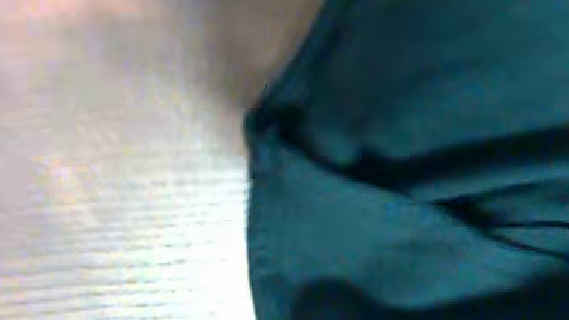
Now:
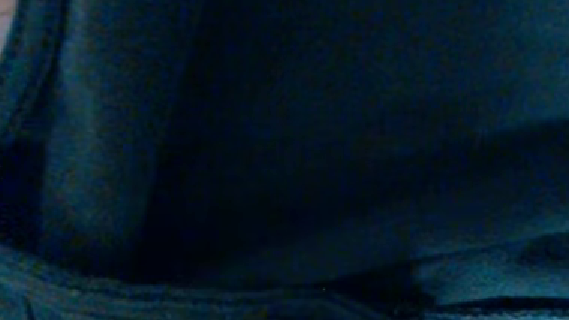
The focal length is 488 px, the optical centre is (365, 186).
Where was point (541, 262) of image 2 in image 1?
[548, 202]
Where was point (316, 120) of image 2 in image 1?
[431, 110]
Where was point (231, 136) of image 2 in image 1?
[384, 115]
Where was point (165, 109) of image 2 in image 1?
[355, 97]
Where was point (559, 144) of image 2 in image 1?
[559, 132]
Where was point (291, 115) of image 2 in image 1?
[418, 106]
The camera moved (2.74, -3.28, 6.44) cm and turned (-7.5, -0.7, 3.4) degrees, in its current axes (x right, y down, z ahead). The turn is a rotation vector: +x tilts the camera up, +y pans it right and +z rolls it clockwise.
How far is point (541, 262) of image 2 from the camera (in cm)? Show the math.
Match in image 1: (548, 202)
Lens distortion: small
Without the rotation = (548, 202) rotated by (7.5, 0.7, -3.4) degrees = (555, 127)
Disparity in y = 127 − 262 = -135 px
Pixels from centre = 127 − 186 = -59 px
Depth = (focal length × move down − pixels from centre × move ahead) ÷ disparity = (488 × (-3.28) − (-59) × 6.44) ÷ (-135) = (-1600.64 − (-379.96)) ÷ (-135) = -1220.68 ÷ (-135) = 9.0 cm
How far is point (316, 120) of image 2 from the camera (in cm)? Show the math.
Match in image 1: (431, 110)
Lens distortion: small
Without the rotation = (431, 110) rotated by (7.5, 0.7, -3.4) degrees = (432, 39)
Disparity in x = 432 − 316 = 116 px
Pixels from centre = 432 − 365 = 67 px
Depth = (focal length × move right − pixels from centre × move ahead) ÷ disparity = (488 × 2.74 − 67 × 6.44) ÷ 116 = (1337.12 − 431.48) ÷ 116 = 905.64 ÷ 116 = 7.8 cm
